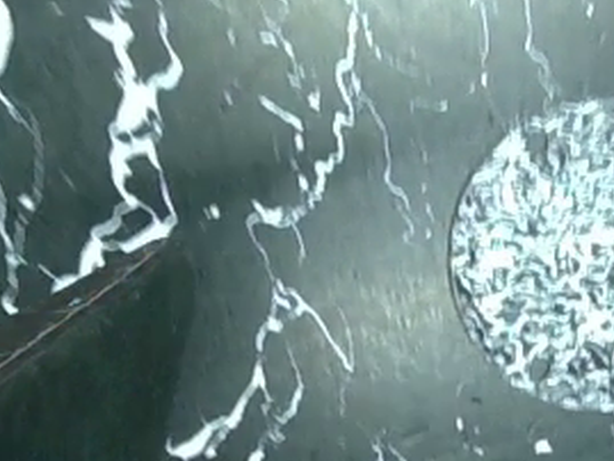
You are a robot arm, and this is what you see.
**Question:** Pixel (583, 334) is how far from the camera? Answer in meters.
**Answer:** 0.331 m

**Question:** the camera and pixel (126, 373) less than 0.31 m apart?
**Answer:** yes

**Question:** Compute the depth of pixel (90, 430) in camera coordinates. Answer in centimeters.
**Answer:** 11.4 cm

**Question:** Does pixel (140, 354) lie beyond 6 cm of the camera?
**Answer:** yes

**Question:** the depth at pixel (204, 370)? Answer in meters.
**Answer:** 0.327 m

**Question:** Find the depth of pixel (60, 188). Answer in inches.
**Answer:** 12.4 in

